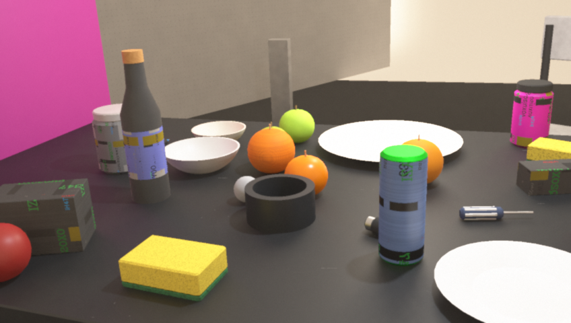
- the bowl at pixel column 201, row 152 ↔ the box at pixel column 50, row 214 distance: 38.5 cm
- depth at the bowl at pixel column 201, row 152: 103.5 cm
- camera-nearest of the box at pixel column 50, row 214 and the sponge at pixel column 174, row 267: The sponge
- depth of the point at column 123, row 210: 82.6 cm
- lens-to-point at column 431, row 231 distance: 71.4 cm
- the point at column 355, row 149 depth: 104.0 cm
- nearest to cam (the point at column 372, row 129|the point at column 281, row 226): The point at column 281, row 226
